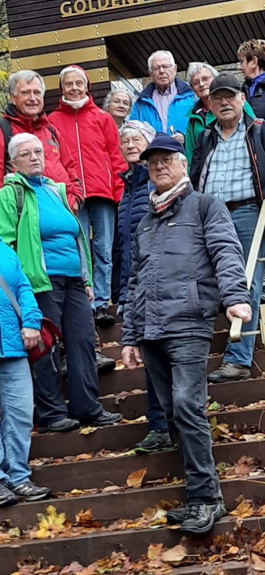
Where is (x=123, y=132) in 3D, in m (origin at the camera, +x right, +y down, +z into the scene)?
(-0.06, -1.11, 7.22)

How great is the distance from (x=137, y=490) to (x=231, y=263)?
149 cm

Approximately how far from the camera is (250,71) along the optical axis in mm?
8419

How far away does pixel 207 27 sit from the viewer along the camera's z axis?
12181 millimetres

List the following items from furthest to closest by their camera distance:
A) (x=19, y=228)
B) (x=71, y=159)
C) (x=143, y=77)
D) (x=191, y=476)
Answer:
(x=143, y=77) > (x=71, y=159) > (x=19, y=228) > (x=191, y=476)

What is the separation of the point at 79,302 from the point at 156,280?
1222 mm

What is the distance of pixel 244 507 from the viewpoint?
566cm

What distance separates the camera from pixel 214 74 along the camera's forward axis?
7877 millimetres

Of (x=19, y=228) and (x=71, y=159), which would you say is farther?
(x=71, y=159)

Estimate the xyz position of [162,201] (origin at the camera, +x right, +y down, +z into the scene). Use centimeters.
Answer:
(17, -49, 574)

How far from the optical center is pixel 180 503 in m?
5.90

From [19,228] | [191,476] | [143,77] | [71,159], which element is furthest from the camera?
[143,77]

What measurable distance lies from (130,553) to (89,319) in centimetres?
176

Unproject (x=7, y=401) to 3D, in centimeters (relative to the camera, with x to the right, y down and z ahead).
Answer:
(-77, 70, 622)

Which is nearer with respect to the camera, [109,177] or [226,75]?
[226,75]

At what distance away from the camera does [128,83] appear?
19.6 meters

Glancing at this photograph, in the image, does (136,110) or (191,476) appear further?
(136,110)

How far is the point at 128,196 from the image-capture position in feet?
25.5

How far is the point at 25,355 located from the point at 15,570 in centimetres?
129

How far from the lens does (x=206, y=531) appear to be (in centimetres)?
546

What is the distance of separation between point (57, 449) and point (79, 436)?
19 centimetres

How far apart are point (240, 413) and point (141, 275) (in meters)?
1.26

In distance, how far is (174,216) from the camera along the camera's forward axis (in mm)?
5762
